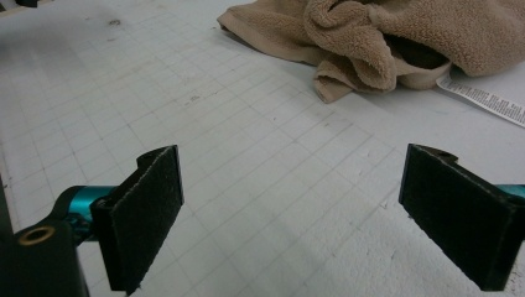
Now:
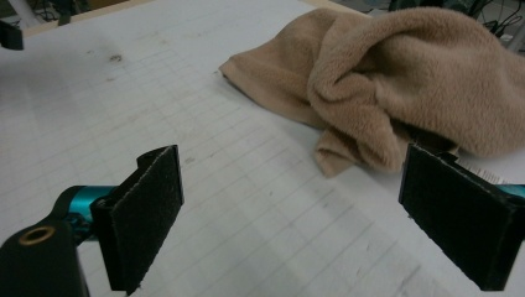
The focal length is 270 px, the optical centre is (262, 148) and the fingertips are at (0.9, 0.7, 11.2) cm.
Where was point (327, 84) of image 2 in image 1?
[322, 10]
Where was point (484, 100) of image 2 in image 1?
[471, 10]
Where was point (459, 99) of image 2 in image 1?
[448, 8]
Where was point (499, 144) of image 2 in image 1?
[487, 55]
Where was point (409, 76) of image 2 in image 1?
out of view
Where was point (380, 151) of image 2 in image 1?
[375, 62]
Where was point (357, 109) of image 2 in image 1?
[352, 30]
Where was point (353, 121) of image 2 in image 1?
[349, 40]
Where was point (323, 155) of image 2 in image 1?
[322, 83]
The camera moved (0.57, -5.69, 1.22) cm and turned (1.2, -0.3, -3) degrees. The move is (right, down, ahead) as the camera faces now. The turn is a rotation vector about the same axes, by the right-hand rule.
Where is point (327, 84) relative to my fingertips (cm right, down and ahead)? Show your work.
Same point in image 1: (322, 10)
Lens distortion: small
Corrected for the turn = (322, 10) rotated by (-1.2, 0.3, 3) degrees = (330, 20)
Parallax in y = 20 − 84 = -64 px
Pixels from centre = 20 − 148 = -128 px
Depth = (focal length × move down − pixels from centre × move ahead) / parallax = (270 × (-5.69) − (-128) × 1.22) / (-64) = (-1536.3 − (-156.16)) / (-64) = -1380.14 / (-64) = 21.6 cm
Right of the camera = (x − centre x) × depth / focal length = (327 − 262) × 21.6 / 270 = 5.2 cm
Down from the camera = (y − centre y) × depth / focal length = (84 − 148) × 21.6 / 270 = -5.1 cm
From the fingertips = (right, down, depth) − fingertips = (5.2, -5.1, 21.6) − (0.9, 0.7, 11.2) = (4.3, -5.8, 10.4) cm
Is that point where the fingertips would close? no
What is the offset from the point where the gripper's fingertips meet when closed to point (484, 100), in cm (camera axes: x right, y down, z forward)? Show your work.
Same point in image 1: (471, 10)
Lens distortion: small
Corrected for the turn = (471, 10) rotated by (-1.2, 0.3, 3) degrees = (478, 28)
Parallax in y = 28 − 100 = -72 px
Pixels from centre = 28 − 148 = -120 px
Depth = (focal length × move down − pixels from centre × move ahead) / parallax = (270 × (-5.69) − (-120) × 1.22) / (-72) = (-1536.3 − (-146.4)) / (-72) = -1389.9 / (-72) = 19.3 cm
Right of the camera ≈ 16.1 cm
Down from the camera ≈ -3.4 cm
From the fingertips = (right, down, depth) − fingertips = (16.1, -3.4, 19.3) − (0.9, 0.7, 11.2) = (15.2, -4.1, 8.1) cm
Is that point where the fingertips would close? no
